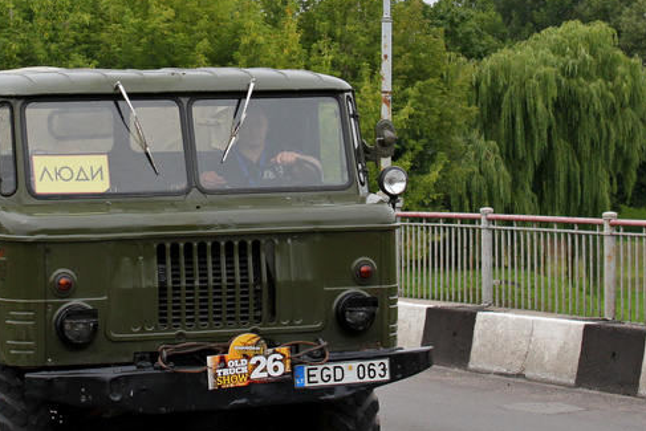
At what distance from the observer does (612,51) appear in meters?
57.1

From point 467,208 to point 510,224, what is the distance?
124 ft

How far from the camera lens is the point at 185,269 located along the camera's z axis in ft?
23.6

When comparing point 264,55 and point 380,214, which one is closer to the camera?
point 380,214

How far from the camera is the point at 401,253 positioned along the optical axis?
15.9m

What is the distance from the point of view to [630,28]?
264 ft

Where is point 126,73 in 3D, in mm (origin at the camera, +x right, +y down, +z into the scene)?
(-983, -711, 7637)

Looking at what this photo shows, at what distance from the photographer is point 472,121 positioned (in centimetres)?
5374

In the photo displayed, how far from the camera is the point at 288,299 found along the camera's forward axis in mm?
7409

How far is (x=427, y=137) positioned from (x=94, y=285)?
45.9m

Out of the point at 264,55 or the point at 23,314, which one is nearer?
the point at 23,314

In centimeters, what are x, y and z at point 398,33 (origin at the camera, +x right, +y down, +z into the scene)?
(276, -664, 5629)

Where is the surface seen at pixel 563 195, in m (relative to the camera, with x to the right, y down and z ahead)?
(8.19, -0.72, 54.03)

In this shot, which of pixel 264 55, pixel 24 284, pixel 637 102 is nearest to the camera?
pixel 24 284

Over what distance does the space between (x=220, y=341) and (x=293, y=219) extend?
0.69 metres

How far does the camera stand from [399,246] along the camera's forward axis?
52.5 ft

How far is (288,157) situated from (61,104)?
1.19 meters

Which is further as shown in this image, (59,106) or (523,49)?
(523,49)

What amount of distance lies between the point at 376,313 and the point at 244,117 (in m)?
1.17

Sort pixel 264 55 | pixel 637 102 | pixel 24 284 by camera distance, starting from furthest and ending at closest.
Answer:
1. pixel 637 102
2. pixel 264 55
3. pixel 24 284

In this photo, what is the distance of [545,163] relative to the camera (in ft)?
181

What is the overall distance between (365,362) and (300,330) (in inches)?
13.4

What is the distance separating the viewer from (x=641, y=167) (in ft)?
247
